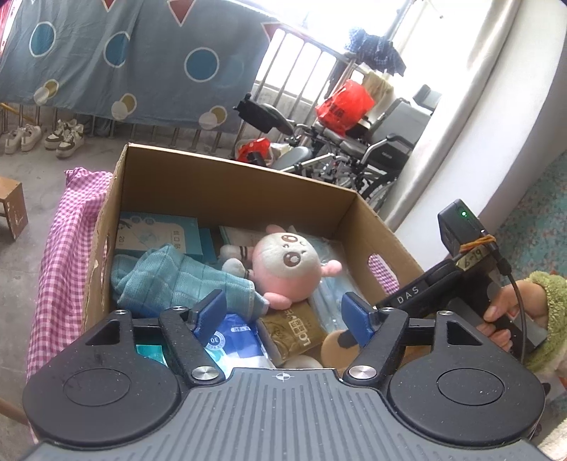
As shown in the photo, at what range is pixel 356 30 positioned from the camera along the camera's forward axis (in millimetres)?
1153

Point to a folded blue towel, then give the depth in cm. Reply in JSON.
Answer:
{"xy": [177, 280], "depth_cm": 24.8}

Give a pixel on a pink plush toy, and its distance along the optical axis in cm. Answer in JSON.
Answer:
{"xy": [287, 266], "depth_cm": 28.6}

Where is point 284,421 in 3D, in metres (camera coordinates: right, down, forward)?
(-0.001, 0.040, 0.047)

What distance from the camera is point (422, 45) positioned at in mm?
1422

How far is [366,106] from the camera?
1.283 metres

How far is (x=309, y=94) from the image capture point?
165.6 centimetres

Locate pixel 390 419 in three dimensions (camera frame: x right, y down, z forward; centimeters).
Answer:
(2.3, 4.1, 4.5)

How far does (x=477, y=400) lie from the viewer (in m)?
0.042

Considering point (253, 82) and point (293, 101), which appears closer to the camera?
point (253, 82)

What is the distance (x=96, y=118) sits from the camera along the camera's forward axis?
117.5 centimetres

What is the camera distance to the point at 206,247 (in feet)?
1.080

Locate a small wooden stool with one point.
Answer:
[12,206]

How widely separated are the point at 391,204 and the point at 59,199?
4.841 feet

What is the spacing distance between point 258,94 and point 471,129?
1258mm

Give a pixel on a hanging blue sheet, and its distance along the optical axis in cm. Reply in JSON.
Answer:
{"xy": [142, 57], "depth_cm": 105.1}

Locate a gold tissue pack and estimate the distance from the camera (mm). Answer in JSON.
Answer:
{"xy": [294, 330], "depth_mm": 267}

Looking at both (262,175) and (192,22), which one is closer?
(262,175)

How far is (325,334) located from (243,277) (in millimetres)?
113

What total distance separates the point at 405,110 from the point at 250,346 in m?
1.656

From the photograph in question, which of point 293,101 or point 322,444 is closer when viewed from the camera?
point 322,444

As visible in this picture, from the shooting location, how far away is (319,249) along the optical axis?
0.398 metres

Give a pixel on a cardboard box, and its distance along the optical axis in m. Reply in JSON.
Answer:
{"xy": [227, 184], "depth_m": 0.332}
